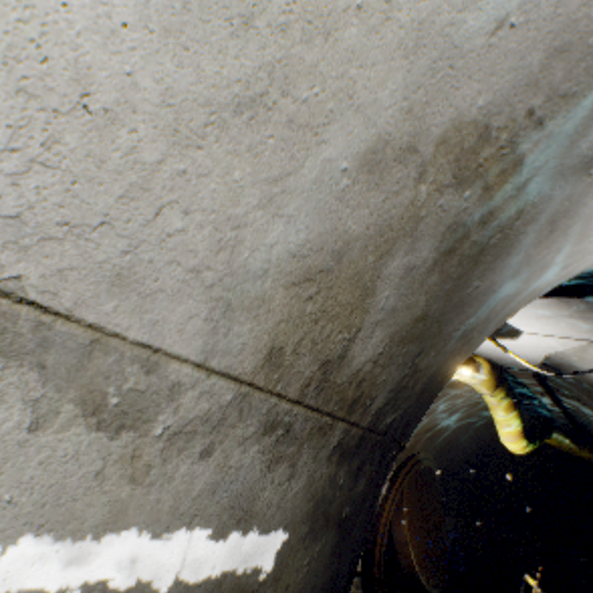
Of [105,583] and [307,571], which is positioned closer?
[105,583]

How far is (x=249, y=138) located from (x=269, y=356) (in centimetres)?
55

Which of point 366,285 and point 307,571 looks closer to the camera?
point 366,285

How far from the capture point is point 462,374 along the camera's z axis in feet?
22.1

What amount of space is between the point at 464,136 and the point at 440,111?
151 mm

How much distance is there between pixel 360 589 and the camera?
11094mm

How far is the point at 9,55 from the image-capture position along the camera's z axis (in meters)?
0.90

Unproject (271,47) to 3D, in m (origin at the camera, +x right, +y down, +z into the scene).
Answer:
(-0.04, -0.40, 1.16)

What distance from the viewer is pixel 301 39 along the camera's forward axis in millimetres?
1191

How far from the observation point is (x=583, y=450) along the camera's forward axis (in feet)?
45.4

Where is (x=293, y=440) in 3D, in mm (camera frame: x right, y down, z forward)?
(-8, 426, 1834)

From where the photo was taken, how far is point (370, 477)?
2488 mm

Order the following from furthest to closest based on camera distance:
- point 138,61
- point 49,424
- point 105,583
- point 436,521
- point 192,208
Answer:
point 436,521 > point 105,583 > point 192,208 > point 49,424 > point 138,61

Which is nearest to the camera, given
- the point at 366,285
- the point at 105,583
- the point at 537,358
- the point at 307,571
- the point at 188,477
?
the point at 105,583

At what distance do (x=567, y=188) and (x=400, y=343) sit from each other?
2.45 ft

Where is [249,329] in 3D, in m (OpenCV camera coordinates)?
(-0.11, 0.08, 1.47)

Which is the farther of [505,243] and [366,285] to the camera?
[505,243]

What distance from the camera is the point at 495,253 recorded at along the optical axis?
7.36ft

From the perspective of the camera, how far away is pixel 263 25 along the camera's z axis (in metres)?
1.13

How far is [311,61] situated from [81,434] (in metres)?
0.79

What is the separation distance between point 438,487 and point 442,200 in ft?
41.4

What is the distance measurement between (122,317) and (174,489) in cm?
46

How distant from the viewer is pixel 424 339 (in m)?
2.29
